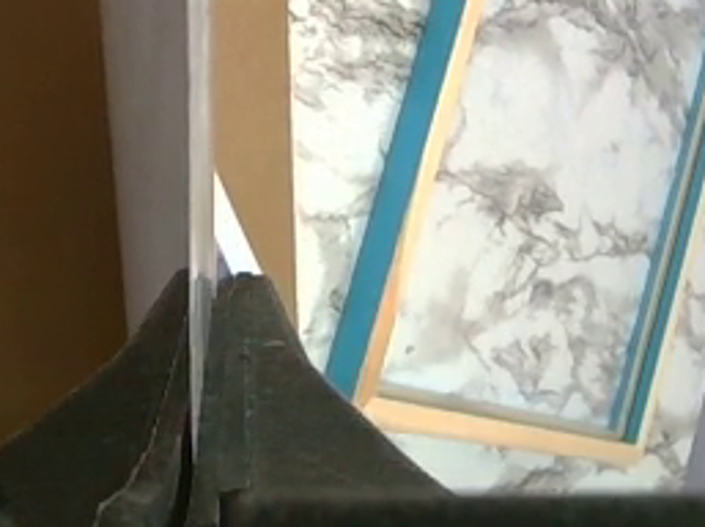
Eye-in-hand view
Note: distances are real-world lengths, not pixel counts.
### Any idea how far pixel (72, 78) is from pixel (20, 45)?
1.0 in

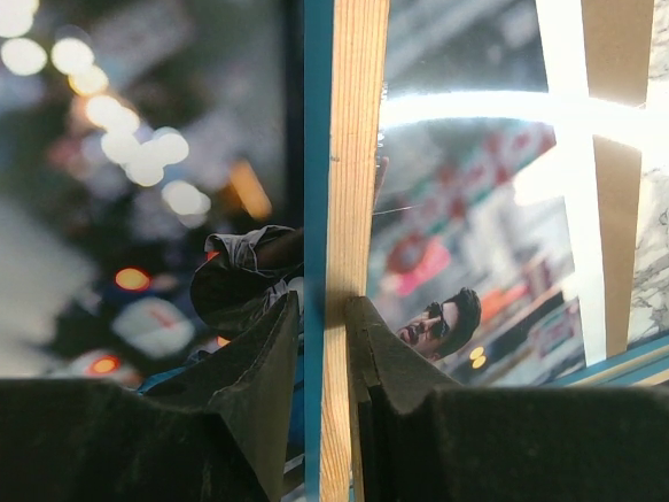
### Any idea how far pixel (274, 307) is from pixel (133, 2)?
3.3 in

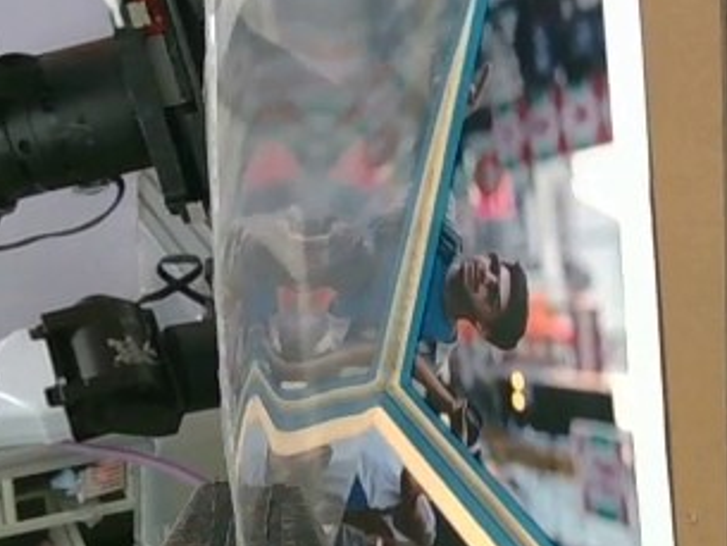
### Any idea how far pixel (723, 256) is from pixel (153, 525)?
32.6 in

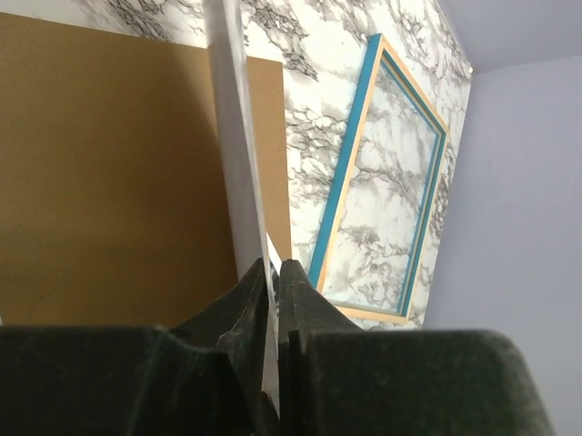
### Any idea how far pixel (198, 138) is from pixel (560, 26)?
31.9 in

